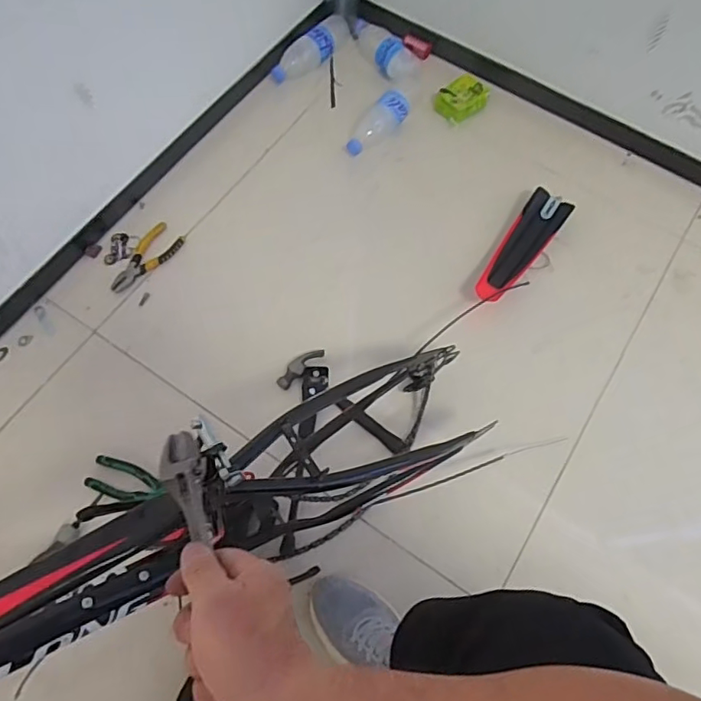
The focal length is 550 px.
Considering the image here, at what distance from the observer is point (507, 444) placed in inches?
36.93

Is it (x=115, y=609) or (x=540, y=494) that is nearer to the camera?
(x=115, y=609)

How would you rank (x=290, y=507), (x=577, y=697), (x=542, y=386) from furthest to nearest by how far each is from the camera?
(x=542, y=386) > (x=290, y=507) > (x=577, y=697)

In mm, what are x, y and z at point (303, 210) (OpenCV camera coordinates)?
(-93, -275, 1083)

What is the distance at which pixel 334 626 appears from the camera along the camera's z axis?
747mm

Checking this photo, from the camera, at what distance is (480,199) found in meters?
1.08

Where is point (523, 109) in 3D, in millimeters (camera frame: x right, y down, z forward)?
(352, -490, 1118)

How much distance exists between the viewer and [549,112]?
1.16 metres

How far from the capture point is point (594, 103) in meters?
1.09

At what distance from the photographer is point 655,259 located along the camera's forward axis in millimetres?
1022

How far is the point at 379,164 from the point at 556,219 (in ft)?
1.18

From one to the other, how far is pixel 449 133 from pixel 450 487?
0.71 m

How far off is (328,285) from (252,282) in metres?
0.14

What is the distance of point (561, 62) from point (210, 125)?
69.9 centimetres

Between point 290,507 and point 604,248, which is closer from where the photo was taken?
point 290,507

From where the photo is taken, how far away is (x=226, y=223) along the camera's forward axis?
1.06 metres

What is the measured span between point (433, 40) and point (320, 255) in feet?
1.85

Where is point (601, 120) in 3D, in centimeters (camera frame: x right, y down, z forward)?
(50.2, -46.1, 110.4)

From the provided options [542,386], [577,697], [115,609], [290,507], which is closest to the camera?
[577,697]

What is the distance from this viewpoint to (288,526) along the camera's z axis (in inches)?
32.40

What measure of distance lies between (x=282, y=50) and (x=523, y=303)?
71.9 centimetres

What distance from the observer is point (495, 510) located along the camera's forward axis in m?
0.84

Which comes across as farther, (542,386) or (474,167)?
(474,167)
